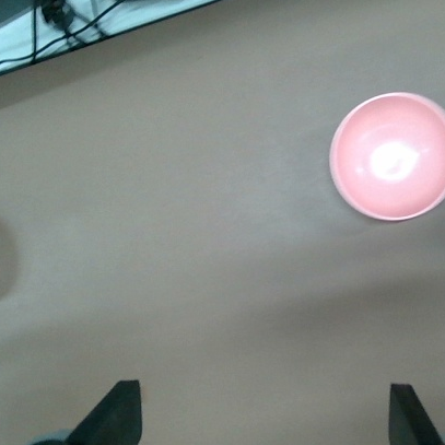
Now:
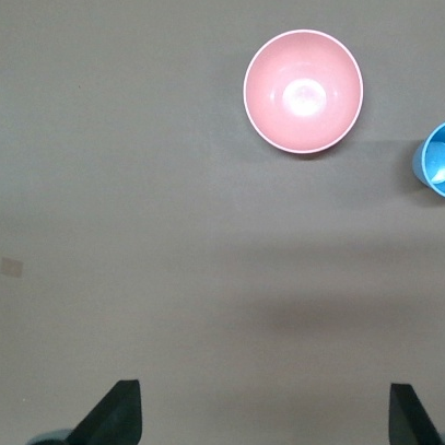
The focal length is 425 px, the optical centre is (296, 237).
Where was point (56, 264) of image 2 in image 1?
[177, 381]
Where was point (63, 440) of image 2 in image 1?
on the gripper
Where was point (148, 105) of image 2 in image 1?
[235, 205]
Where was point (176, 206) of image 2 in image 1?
[284, 298]
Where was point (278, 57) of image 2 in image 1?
[358, 128]
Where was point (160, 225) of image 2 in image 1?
[272, 321]
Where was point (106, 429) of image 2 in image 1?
on the gripper
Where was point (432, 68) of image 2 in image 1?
out of view
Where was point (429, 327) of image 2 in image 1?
out of view
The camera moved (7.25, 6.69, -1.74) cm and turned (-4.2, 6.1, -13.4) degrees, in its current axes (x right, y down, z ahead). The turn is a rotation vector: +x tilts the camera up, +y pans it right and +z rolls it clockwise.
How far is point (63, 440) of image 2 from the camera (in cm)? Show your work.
In image 1: it moves with the camera, so can't triangulate
Estimated depth ≈ 11.3 cm
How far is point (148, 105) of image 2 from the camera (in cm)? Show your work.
In image 1: (235, 205)
Lens distortion: small
Corrected for the turn = (235, 205) rotated by (4.2, -6.1, 13.4) degrees = (201, 154)
Parallax in x = 201 − 148 = 53 px
Pixels from centre = 201 − 296 = -95 px
Depth = (focal length × move right − pixels from centre × move ahead) / parallax = (425 × 7.25 − (-95) × (-1.74)) / 53 = (3081.25 − 165.3) / 53 = 2915.95 / 53 = 55.0 cm
